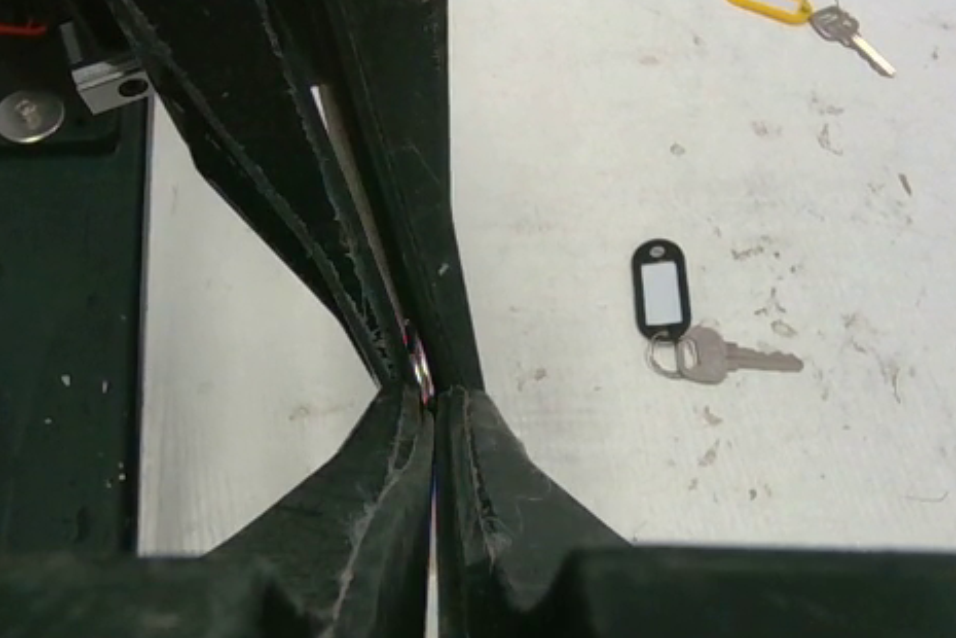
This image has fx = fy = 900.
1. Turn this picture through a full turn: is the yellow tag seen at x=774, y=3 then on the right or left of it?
right
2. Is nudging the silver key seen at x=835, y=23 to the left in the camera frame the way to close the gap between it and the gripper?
yes
